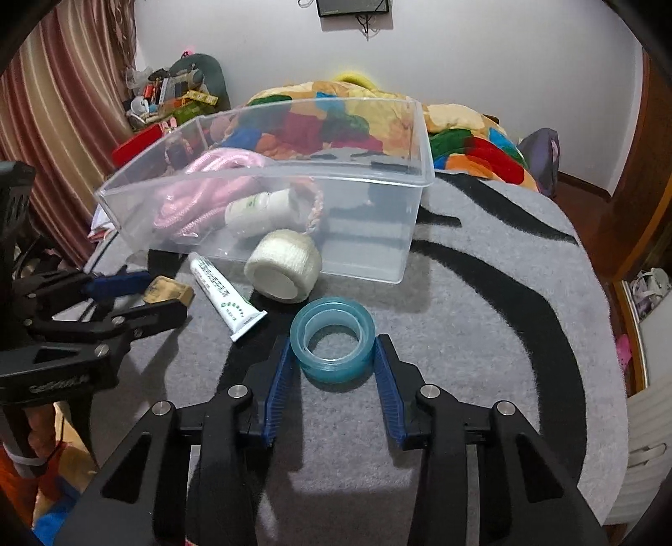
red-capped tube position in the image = Not in the image
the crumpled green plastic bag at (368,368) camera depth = Not in view
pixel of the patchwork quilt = (462,138)
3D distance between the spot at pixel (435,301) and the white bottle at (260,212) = 4.3 in
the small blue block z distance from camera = Can't see any small blue block
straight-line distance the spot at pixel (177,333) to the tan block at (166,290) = 1.3 in
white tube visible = Yes
